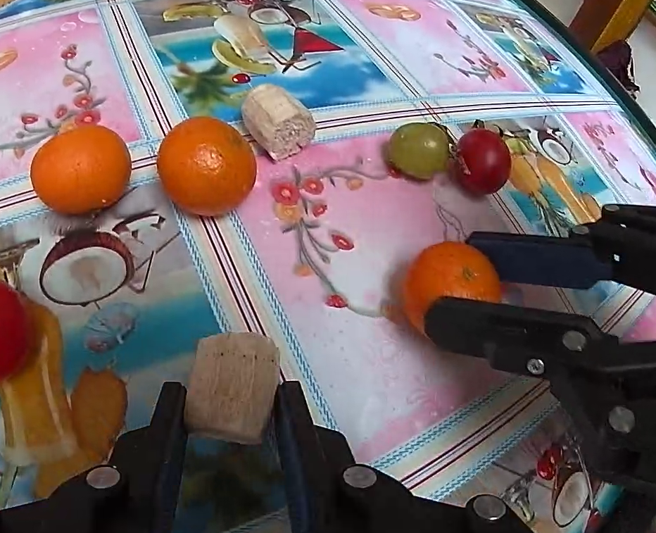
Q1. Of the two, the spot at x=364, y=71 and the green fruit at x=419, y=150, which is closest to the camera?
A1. The green fruit at x=419, y=150

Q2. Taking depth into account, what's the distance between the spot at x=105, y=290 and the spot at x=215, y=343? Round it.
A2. 5 cm

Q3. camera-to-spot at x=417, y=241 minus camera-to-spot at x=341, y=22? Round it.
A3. -8 cm

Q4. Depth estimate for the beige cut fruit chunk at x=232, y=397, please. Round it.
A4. 10 cm

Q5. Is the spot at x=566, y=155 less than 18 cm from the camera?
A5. No

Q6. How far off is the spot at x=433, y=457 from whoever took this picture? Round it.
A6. 14 cm

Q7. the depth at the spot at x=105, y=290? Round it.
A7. 13 cm

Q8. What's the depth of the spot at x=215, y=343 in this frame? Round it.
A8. 11 cm

